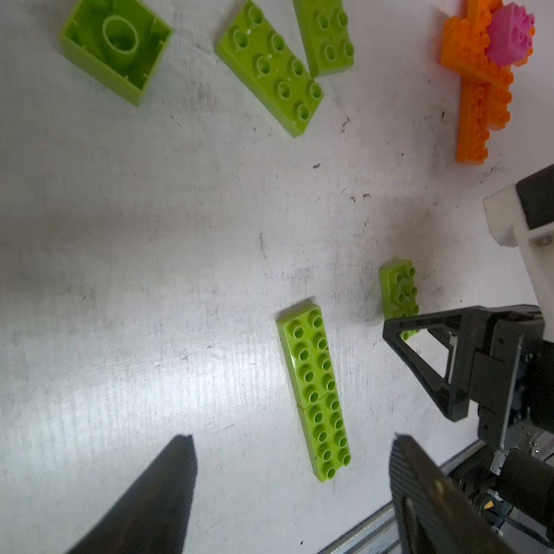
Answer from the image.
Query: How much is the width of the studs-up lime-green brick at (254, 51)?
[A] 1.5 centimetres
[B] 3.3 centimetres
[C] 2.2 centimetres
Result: [B]
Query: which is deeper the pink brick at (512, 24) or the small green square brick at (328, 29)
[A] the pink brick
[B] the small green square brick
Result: [A]
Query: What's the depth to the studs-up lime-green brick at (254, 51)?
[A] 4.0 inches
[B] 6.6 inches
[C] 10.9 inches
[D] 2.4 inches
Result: [B]
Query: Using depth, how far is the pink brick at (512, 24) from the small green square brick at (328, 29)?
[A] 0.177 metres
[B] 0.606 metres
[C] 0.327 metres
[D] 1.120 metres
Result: [A]
